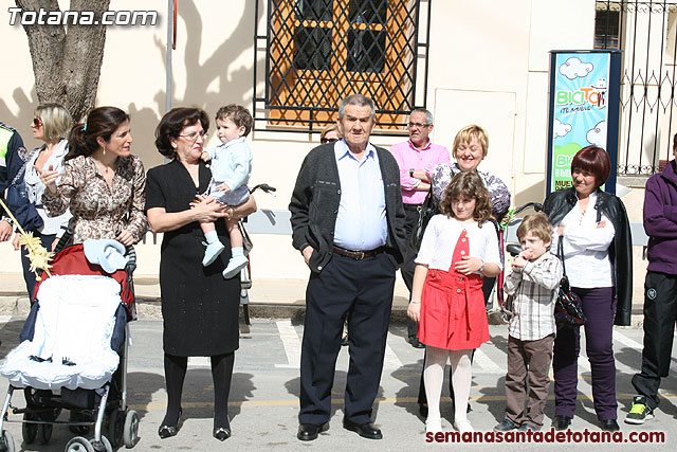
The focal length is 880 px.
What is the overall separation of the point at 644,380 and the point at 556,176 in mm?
4112

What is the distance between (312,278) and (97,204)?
1422mm

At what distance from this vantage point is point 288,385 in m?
6.87

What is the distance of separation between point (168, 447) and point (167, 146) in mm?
1868

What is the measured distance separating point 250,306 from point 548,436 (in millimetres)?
4398

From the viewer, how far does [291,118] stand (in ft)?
36.9

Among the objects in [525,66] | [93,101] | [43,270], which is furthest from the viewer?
[525,66]

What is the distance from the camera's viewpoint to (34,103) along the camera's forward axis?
420 inches

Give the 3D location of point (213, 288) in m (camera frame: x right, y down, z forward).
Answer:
(-0.78, 0.39, 5.48)

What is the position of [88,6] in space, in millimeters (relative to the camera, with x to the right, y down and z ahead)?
(-2583, -2261, 9047)

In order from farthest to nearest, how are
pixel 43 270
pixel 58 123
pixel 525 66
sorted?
pixel 525 66 → pixel 58 123 → pixel 43 270

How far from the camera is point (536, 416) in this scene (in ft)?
19.0

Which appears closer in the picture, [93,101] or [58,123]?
[58,123]

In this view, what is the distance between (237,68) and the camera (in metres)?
10.9

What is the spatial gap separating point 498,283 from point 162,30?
522 centimetres

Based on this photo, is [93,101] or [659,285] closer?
[659,285]

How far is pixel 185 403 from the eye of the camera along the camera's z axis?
6.22 m

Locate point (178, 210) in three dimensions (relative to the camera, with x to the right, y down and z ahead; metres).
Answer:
(-1.00, -0.10, 5.46)

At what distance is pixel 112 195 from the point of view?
545cm

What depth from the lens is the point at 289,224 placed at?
33.4ft

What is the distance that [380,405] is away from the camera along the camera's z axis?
21.0ft

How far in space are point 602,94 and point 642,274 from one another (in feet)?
8.86

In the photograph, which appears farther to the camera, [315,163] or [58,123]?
[58,123]
